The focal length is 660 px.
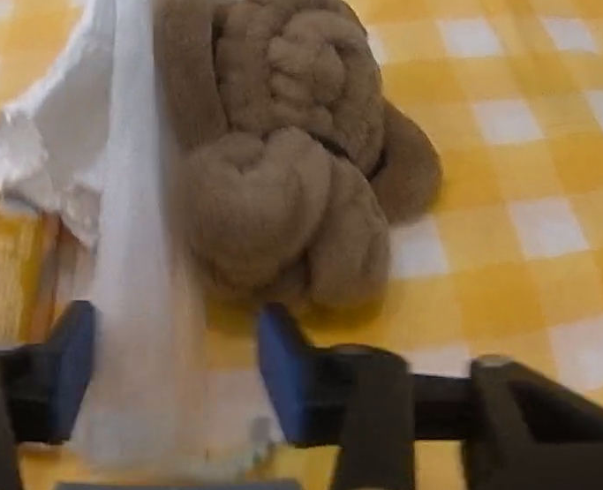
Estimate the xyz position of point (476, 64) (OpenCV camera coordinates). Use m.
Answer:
(0.082, -0.079, 0.287)

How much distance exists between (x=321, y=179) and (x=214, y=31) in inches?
2.49

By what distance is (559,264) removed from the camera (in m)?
0.235

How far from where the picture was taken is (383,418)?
0.078 metres

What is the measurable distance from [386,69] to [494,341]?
0.131 m

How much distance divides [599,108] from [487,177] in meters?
0.075

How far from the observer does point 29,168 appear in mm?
200

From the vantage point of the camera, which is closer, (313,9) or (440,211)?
(313,9)

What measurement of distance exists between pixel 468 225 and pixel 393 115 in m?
0.051

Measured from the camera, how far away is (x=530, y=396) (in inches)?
3.31

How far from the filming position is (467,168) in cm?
25.6

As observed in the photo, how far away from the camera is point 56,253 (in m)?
0.213

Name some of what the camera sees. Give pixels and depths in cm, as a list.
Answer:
- yellow checked cloth (541,61): 29.1 cm

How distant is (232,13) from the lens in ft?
0.695

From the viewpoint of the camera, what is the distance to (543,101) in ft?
0.910

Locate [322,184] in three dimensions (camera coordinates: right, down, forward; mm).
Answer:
(6, -18, 196)

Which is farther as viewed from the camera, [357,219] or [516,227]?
[516,227]
